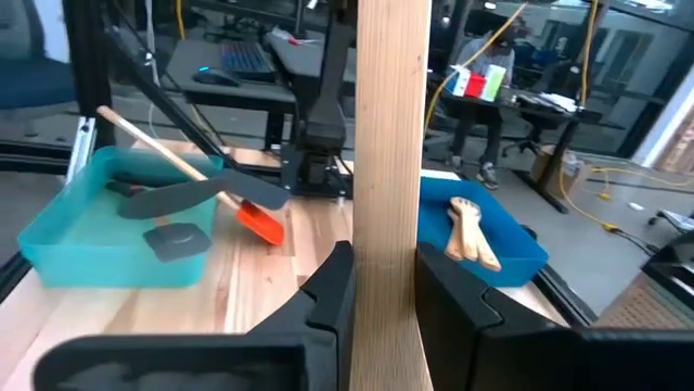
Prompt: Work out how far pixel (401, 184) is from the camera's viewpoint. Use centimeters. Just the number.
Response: 9.8

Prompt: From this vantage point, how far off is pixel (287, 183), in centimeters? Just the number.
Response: 68.1

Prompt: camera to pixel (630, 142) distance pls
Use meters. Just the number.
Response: 4.732

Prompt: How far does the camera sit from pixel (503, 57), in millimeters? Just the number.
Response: 2539

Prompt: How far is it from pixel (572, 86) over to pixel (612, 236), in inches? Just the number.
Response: 56.7

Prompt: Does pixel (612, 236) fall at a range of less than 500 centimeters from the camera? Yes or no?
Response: yes

